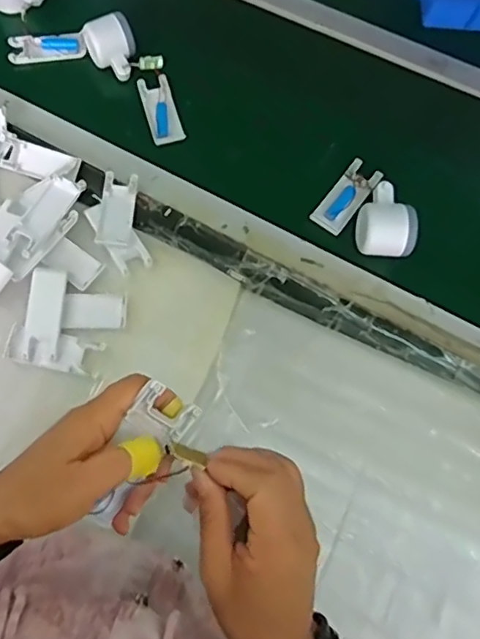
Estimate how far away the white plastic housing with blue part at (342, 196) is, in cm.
67.8
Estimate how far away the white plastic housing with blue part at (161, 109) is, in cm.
73.2
